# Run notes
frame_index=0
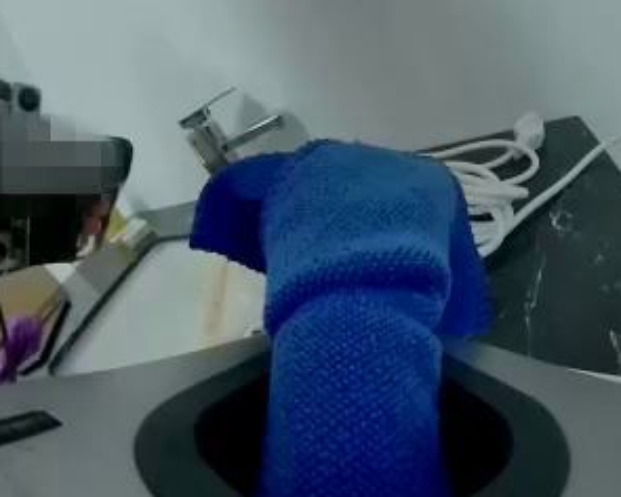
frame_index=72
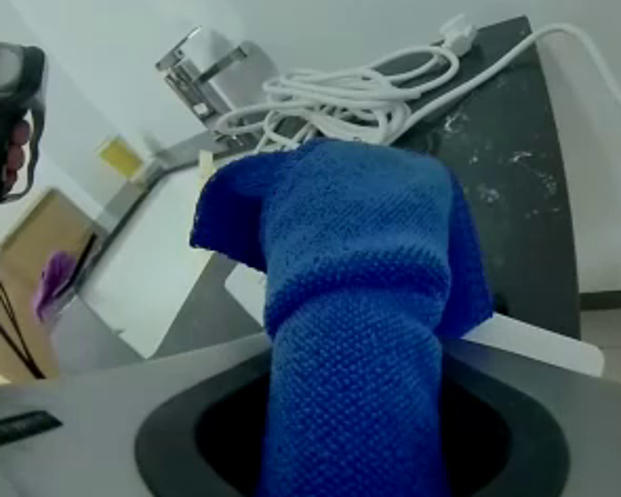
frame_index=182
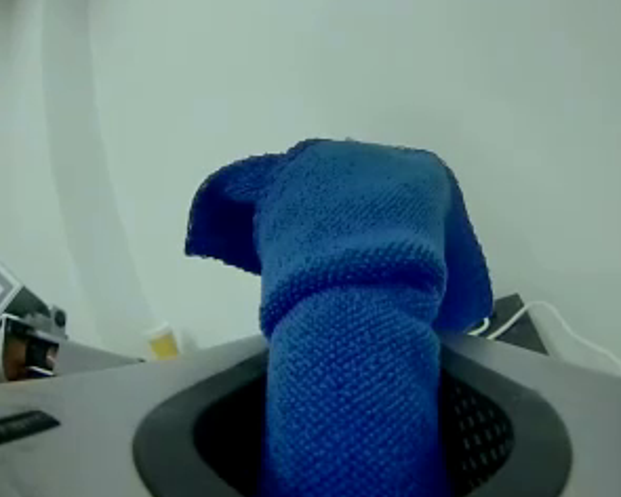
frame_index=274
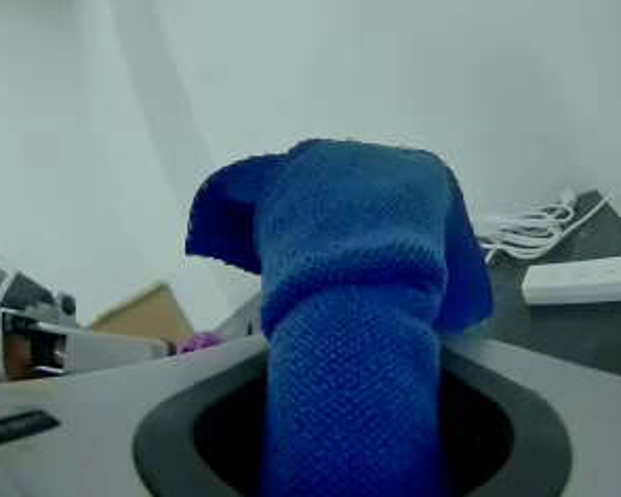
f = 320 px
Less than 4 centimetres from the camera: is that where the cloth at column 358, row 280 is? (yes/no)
no
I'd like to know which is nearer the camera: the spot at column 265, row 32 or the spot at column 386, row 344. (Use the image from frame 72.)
spot at column 386, row 344
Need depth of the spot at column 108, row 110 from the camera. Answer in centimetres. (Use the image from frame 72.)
105.2
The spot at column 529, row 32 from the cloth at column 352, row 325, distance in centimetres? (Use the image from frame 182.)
103.1
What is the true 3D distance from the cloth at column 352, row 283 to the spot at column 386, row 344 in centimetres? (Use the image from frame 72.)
1.7
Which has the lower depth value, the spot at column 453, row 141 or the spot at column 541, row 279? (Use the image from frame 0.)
spot at column 541, row 279
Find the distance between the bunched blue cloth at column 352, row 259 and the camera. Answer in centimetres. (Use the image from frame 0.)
8.2
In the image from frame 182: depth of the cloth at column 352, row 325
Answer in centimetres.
7.9
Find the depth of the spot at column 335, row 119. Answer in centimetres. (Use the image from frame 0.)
56.2
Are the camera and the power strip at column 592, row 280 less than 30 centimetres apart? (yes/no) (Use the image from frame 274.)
no
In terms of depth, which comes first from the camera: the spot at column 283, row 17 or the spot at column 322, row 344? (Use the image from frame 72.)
spot at column 322, row 344
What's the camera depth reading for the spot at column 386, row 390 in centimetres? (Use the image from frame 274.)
6.9
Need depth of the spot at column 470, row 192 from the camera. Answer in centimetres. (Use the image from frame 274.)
97.0
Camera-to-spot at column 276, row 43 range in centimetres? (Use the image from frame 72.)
57.0
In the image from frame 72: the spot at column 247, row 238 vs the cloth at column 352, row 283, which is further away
spot at column 247, row 238
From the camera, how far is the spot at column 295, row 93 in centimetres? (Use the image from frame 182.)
93.2
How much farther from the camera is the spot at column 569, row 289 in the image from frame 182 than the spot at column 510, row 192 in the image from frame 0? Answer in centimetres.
45.7
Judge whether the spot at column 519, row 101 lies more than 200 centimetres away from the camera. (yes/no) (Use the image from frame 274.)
no
